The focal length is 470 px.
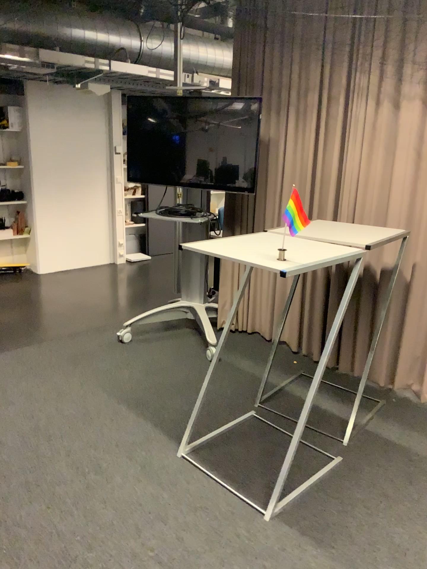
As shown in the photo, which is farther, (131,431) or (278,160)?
(278,160)

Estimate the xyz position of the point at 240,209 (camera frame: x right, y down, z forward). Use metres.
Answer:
(0.22, -0.55, 3.77)

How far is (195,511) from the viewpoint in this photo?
6.70ft

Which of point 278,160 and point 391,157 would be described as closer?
point 391,157

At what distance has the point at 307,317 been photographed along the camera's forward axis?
11.1ft

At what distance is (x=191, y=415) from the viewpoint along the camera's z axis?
250 centimetres

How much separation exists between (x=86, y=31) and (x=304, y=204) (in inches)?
96.9

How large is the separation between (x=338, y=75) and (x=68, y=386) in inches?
104

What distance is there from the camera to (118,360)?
11.3ft

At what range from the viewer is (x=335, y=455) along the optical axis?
2443mm

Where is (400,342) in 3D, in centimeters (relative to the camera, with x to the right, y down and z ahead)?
(122, 42, 306)

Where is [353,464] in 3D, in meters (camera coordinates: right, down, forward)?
(0.71, 0.94, 2.38)

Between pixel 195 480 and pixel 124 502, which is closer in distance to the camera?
pixel 124 502

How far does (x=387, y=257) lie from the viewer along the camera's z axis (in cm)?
290

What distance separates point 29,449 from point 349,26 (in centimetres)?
303

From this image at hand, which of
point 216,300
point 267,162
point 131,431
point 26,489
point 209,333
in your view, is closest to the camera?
point 26,489

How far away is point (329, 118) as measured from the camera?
3141 millimetres

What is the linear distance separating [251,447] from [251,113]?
2.20m

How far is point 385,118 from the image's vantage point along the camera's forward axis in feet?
9.39

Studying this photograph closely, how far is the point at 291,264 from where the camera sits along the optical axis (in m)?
1.85

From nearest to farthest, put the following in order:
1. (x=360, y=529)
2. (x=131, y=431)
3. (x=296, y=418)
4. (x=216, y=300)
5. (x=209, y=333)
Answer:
(x=360, y=529), (x=131, y=431), (x=296, y=418), (x=209, y=333), (x=216, y=300)

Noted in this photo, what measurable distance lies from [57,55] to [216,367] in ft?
9.14

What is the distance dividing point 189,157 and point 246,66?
81 centimetres
